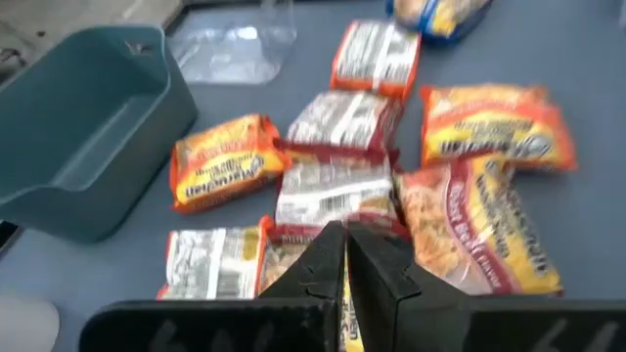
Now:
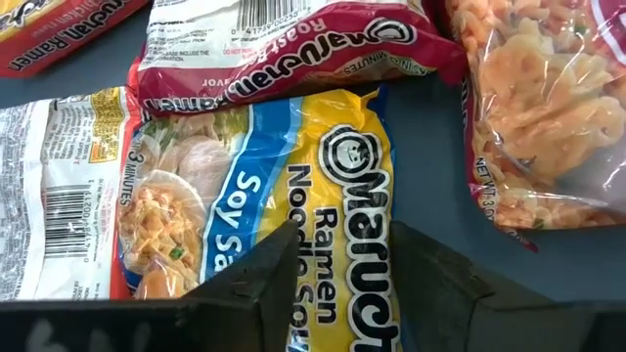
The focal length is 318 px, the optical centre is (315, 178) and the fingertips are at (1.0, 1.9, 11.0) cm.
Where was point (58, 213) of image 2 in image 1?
[223, 285]
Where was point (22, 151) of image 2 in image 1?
[210, 252]
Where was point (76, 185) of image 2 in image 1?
[235, 271]
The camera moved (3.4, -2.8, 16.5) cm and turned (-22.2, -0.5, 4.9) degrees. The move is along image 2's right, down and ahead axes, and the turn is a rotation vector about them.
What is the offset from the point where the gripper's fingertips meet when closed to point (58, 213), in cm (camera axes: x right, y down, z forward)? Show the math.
In image 1: (223, 285)
Lens distortion: small
Without the rotation = (223, 285) rotated by (22.2, 0.5, -4.9) degrees = (235, 165)
Disparity in x = 235 - 58 = 177 px
Pixels from centre = 235 - 315 = -80 px
Depth = (focal length * move right - pixels from centre * move ahead) / disparity = (318 * 3.4 - (-80) * 16.5) / 177 = (1081.2 - (-1320)) / 177 = 2401.2 / 177 = 13.6 cm
Right of the camera ≈ -11.2 cm
Down from the camera ≈ 1.5 cm
Offset = (right, down, depth) - fingertips = (-11.2, 1.5, 13.6) - (1.0, 1.9, 11.0) = (-12.2, -0.4, 2.6) cm
Between the fingers? no
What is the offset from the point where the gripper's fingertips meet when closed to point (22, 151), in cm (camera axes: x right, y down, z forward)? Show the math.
In image 1: (210, 252)
Lens distortion: small
Without the rotation = (210, 252) rotated by (22.2, 0.5, -4.9) degrees = (216, 136)
Disparity in x = 216 - 22 = 194 px
Pixels from centre = 216 - 315 = -99 px
Depth = (focal length * move right - pixels from centre * move ahead) / disparity = (318 * 3.4 - (-99) * 16.5) / 194 = (1081.2 - (-1633.5)) / 194 = 2714.7 / 194 = 14.0 cm
Right of the camera ≈ -13.1 cm
Down from the camera ≈ -1.2 cm
Offset = (right, down, depth) - fingertips = (-13.1, -1.2, 14.0) - (1.0, 1.9, 11.0) = (-14.1, -3.1, 3.0) cm
Between the fingers? no
